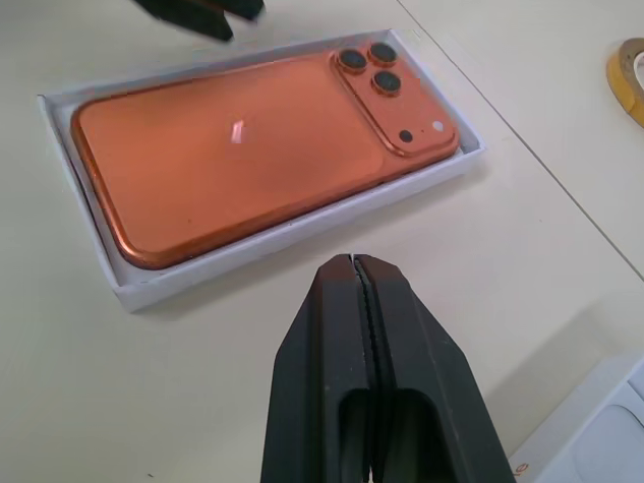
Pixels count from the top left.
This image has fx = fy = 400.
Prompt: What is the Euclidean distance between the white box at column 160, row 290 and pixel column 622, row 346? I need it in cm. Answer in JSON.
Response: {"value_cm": 21.5}

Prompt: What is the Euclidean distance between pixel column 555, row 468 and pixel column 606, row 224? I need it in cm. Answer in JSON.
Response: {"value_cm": 14.7}

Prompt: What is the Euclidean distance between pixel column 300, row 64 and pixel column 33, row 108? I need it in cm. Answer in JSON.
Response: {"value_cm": 13.0}

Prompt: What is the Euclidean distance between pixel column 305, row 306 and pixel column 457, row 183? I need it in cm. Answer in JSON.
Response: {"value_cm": 17.1}

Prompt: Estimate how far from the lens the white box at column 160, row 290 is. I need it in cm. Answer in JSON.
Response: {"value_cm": 15.1}

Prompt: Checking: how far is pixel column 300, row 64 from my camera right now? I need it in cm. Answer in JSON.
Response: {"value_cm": 20.9}

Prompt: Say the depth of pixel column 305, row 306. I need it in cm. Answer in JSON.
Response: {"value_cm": 7.7}

